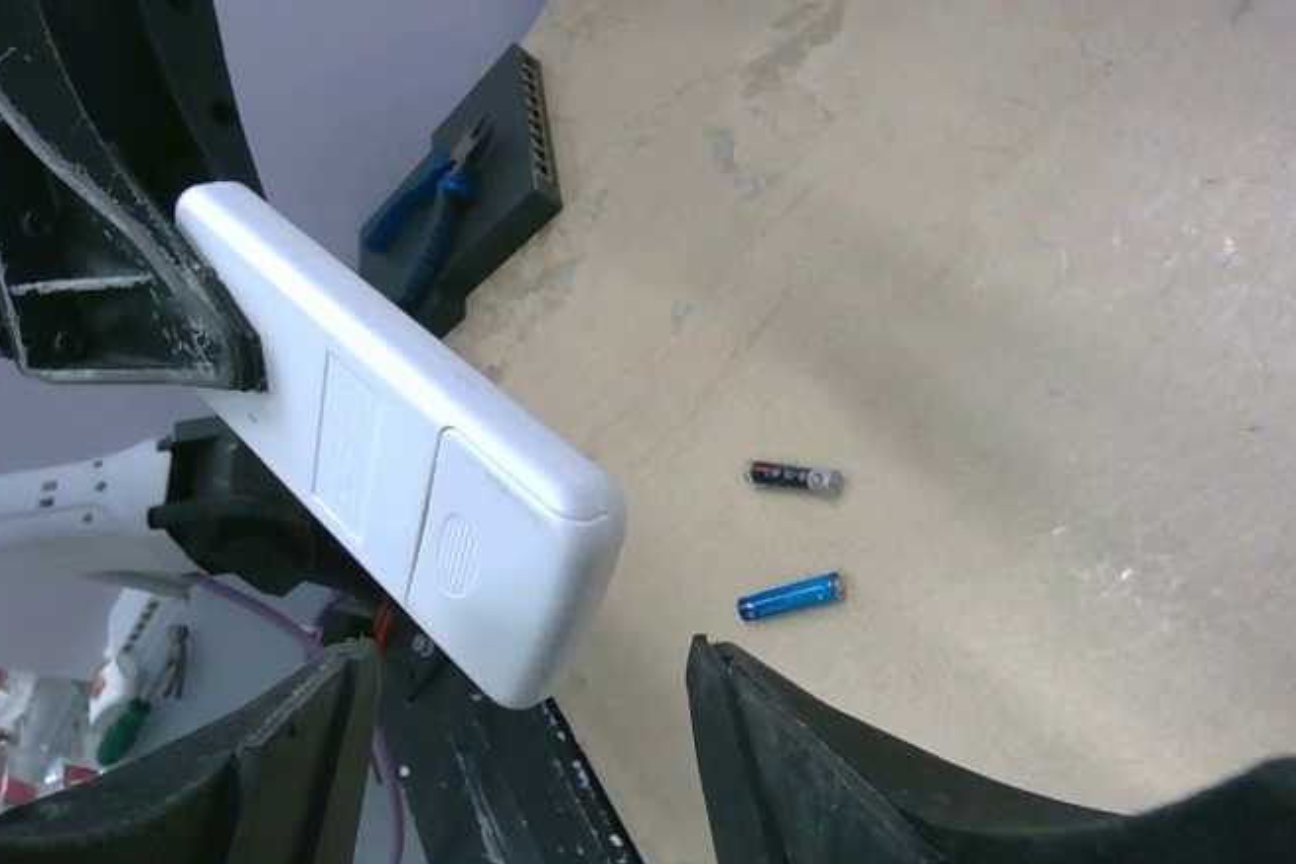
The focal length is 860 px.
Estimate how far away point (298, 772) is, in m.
0.096
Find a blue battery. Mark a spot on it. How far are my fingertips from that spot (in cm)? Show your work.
Where the fingertips would meet: pixel (533, 637), depth ≈ 14.8 cm
Blue battery: pixel (809, 592), depth ≈ 32.2 cm
Forward = object depth − fingertip depth = 32.2 − 14.8 = 17.4 cm
Right of the fingertips ≈ 10.1 cm
Down from the fingertips ≈ 1.4 cm
Straight-line distance = √(forward² + right² + down²) = √(17.4² + 10.1² + 1.4²) = 20.2 cm
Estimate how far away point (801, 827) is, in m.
0.083
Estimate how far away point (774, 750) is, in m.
0.093
